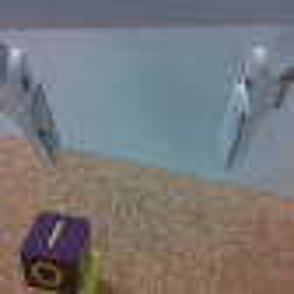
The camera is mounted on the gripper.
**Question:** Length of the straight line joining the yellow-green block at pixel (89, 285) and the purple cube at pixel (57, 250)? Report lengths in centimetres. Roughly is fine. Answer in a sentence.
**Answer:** A straight line from the yellow-green block at pixel (89, 285) to the purple cube at pixel (57, 250) would be 4 cm long.

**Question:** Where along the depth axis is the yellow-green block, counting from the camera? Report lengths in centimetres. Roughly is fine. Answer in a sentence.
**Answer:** The distance between the lens and the yellow-green block is 24 cm.

